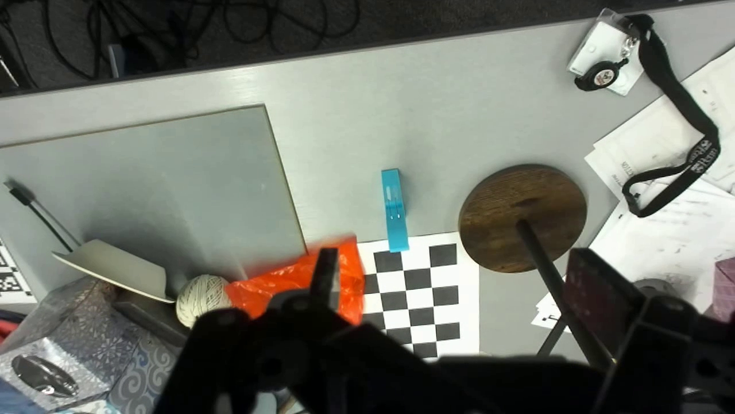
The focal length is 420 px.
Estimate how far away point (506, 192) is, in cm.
53.7
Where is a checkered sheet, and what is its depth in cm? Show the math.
Pixel: (422, 299)
Edge pixels: (365, 301), (478, 291)
Apparent size = √((478 − 365)² + (301 − 291)²) = 113 px
Physical size ≈ 17.6 cm
Distance = focal length × physical size ÷ apparent size = 420 × 17.6 ÷ 113 = 65.4 cm
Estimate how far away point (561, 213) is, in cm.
55.2
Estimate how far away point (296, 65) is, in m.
0.48
